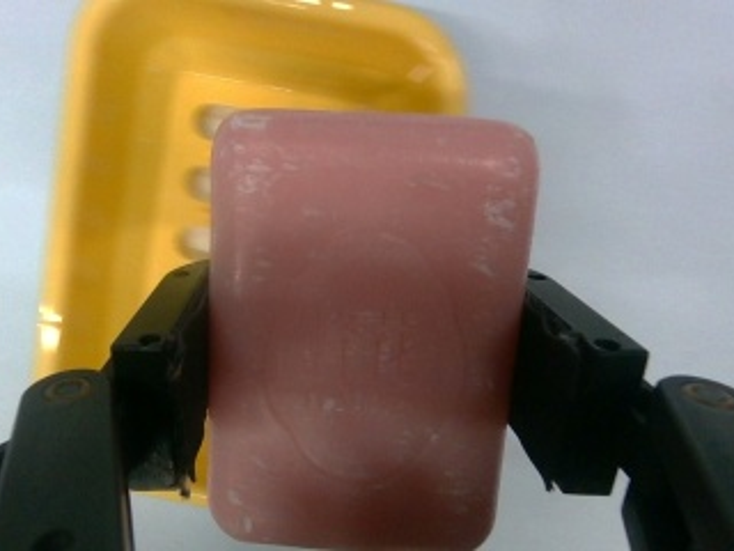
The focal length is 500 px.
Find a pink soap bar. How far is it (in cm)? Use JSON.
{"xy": [372, 205], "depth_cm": 6.6}
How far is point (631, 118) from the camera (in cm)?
14.5
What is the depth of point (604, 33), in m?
0.141
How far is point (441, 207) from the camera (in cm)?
6.6
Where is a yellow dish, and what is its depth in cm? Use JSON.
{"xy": [180, 60], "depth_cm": 13.2}
